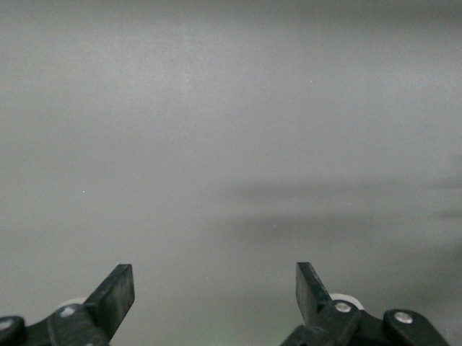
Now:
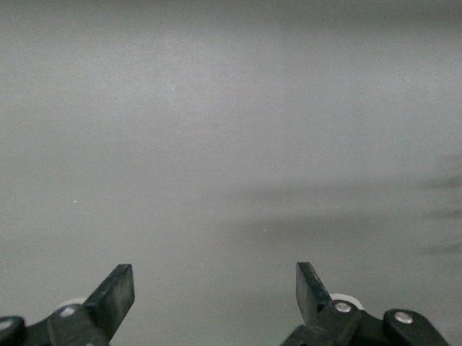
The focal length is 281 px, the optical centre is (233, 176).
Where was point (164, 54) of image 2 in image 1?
[180, 43]
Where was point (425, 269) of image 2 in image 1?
[432, 269]
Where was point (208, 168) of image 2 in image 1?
[220, 161]
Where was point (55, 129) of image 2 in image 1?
[65, 117]
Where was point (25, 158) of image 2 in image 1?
[33, 147]
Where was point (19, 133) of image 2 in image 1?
[28, 120]
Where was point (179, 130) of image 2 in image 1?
[192, 122]
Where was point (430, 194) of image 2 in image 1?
[441, 194]
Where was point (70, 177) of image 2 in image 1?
[79, 167]
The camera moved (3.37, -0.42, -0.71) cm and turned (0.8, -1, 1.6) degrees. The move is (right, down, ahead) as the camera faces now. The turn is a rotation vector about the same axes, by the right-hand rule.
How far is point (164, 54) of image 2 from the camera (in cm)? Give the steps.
Match in image 1: (180, 43)
Lens distortion: small
Without the rotation = (180, 43) rotated by (-0.8, 1, -1.6) degrees = (182, 50)
Disparity in x = 182 - 164 = 18 px
Pixels from centre = 182 - 233 = -51 px
Depth = (focal length * move right - pixels from centre * move ahead) / disparity = (281 * 3.37 - (-51) * (-0.71)) / 18 = (946.97 - 36.21) / 18 = 910.76 / 18 = 50.6 cm
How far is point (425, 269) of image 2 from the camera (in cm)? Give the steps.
Match in image 1: (432, 269)
Lens distortion: small
Without the rotation = (432, 269) rotated by (-0.8, 1, -1.6) degrees = (443, 269)
Disparity in x = 443 - 425 = 18 px
Pixels from centre = 443 - 233 = 210 px
Depth = (focal length * move right - pixels from centre * move ahead) / disparity = (281 * 3.37 - 210 * (-0.71)) / 18 = (946.97 - (-149.1)) / 18 = 1096.07 / 18 = 60.9 cm
